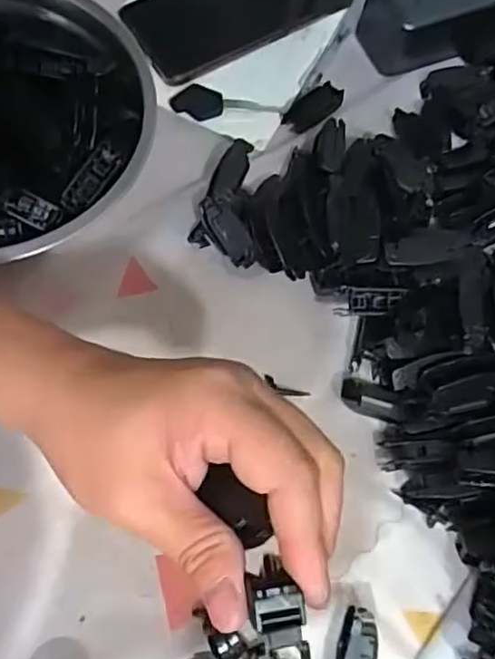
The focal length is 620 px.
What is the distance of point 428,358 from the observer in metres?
0.357

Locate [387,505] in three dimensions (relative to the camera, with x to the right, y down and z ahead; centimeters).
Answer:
(8.2, 10.3, 36.0)

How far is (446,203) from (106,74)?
0.234 meters

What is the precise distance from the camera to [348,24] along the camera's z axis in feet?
1.542

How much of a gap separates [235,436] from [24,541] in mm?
200

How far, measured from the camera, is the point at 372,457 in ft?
1.203

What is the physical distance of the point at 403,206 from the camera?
0.418 m

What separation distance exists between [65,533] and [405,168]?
316 millimetres

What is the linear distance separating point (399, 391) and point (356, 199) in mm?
128

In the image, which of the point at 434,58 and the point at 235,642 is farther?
the point at 434,58

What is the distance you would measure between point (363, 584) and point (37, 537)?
181 millimetres

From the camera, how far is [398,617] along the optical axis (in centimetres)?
33.8

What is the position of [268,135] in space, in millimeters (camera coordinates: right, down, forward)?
(15, -137, 437)

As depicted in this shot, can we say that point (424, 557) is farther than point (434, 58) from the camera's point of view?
No

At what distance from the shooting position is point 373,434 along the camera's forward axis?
14.63 inches

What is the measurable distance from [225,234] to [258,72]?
14.5 centimetres

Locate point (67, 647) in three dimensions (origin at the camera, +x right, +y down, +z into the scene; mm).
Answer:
(-93, 164, 314)

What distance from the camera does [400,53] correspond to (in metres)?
0.470

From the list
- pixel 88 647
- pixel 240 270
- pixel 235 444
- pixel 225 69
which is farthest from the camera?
pixel 225 69

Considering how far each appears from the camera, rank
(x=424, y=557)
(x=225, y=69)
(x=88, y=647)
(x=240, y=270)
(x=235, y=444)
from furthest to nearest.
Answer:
(x=225, y=69)
(x=240, y=270)
(x=424, y=557)
(x=88, y=647)
(x=235, y=444)

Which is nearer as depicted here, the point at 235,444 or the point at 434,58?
the point at 235,444

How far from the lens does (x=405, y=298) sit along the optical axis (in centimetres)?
37.4

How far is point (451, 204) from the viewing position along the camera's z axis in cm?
41.9
